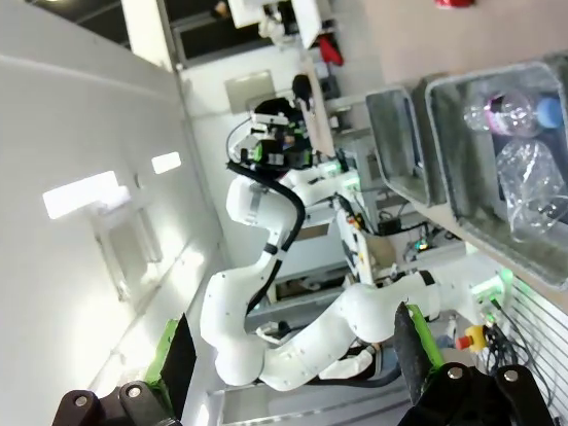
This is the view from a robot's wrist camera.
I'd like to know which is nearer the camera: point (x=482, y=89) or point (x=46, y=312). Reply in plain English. That would be point (x=482, y=89).
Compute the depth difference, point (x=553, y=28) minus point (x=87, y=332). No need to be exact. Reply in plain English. Close to -178 cm.
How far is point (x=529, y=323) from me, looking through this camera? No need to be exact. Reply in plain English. It's 70 cm away.
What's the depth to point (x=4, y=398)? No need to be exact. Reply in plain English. 124 cm, roughly.
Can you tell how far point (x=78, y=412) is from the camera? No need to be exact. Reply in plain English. That's 8 cm.
